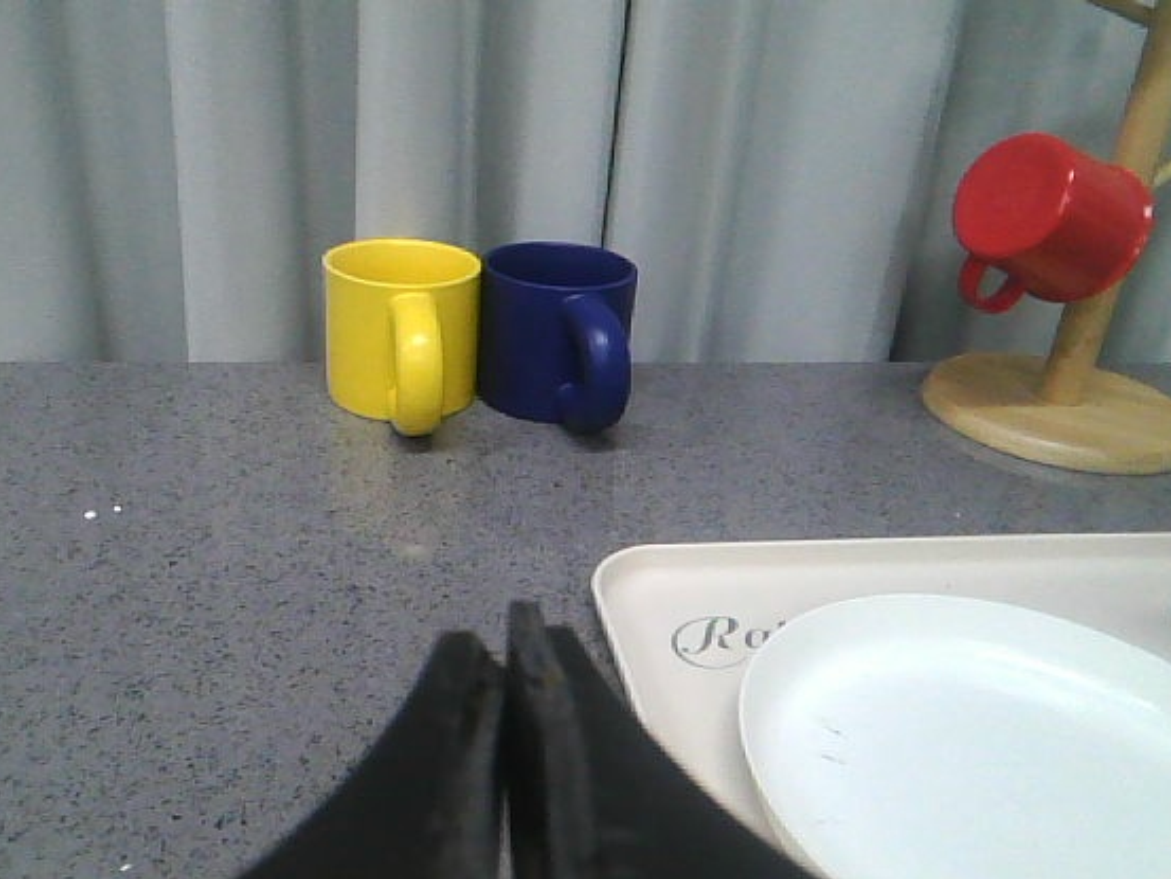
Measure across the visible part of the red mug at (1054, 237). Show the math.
True size ~ 8.6 cm
Opposite edges: (1045, 134), (1061, 300)
Size in pixels = sqrt((1061 - 1045)**2 + (300 - 134)**2) = 167 px
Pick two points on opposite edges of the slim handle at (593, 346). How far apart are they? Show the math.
True size ~ 7.1 cm
Opposite edges: (593, 297), (593, 431)
Size in pixels = 431 - 297 = 134 px
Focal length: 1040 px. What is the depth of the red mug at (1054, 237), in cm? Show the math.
Depth = focal length * true size / size in pixels = 1040 * 8.6 / 167 = 53.6 cm
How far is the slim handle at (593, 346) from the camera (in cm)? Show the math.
Depth = focal length * true size / size in pixels = 1040 * 7.1 / 134 = 55.1 cm
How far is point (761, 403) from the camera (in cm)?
62.7
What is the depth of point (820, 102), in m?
0.616
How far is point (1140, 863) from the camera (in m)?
0.320
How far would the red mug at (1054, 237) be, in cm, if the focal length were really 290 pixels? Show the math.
Depth = focal length * true size / size in pixels = 290 * 8.6 / 167 = 14.9 cm
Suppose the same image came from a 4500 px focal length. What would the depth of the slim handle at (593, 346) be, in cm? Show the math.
Depth = focal length * true size / size in pixels = 4500 * 7.1 / 134 = 238.4 cm
